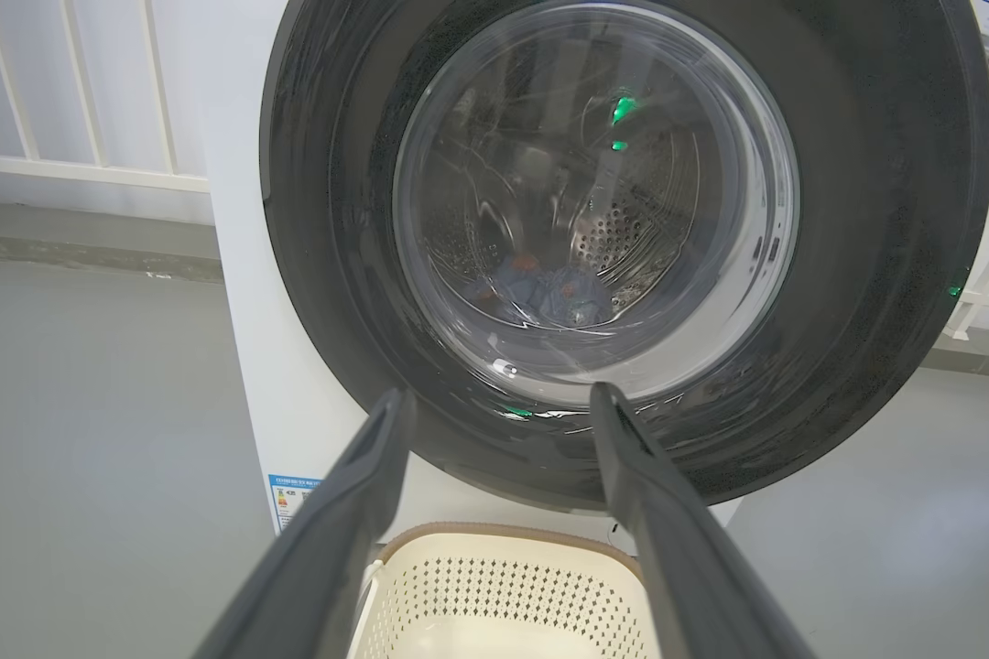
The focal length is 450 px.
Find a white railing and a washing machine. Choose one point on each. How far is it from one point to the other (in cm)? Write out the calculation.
White railing: pixel (139, 175), depth ≈ 90.3 cm
Washing machine: pixel (559, 195), depth ≈ 38.5 cm
Difference across the image ≈ 84.2 cm
Depth difference = 90.3 − 38.5 = 51.8 cm
Straight-line distance = √(difference across the image² + depth difference²) = √(84.2² + 51.8²) = 98.9 cm
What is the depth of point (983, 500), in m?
0.772
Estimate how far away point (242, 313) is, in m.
0.394
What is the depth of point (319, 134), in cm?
30.3
